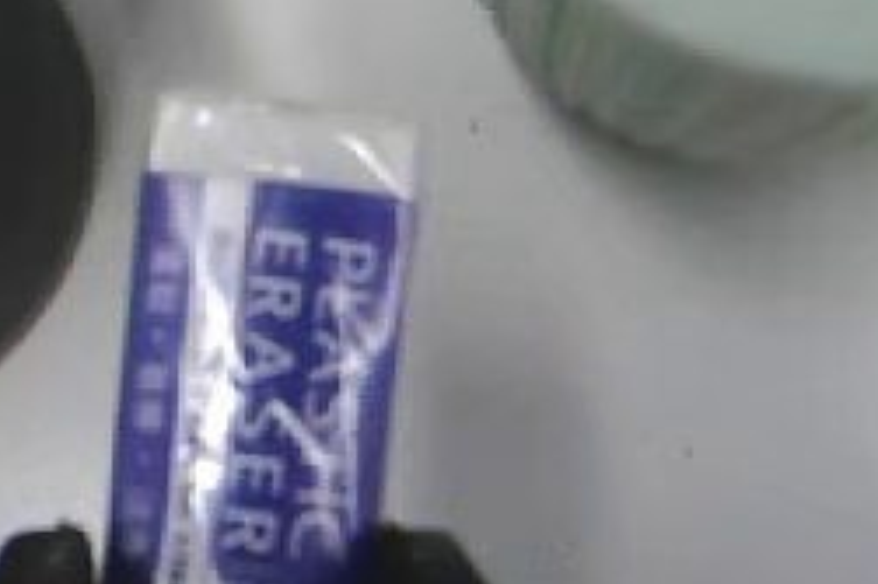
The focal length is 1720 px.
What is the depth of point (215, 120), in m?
0.125
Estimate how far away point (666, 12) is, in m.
0.137
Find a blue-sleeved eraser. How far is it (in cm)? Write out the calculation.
Location: (260, 407)
Edge pixels: (112, 450), (384, 480)
Span in the image = √((384 − 112)² + (480 − 450)²) = 274 px
Physical span ≈ 1.9 cm
Depth = focal length × physical span ÷ span in the image = 1720 × 1.9 ÷ 274 = 11.9 cm
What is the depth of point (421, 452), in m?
0.226
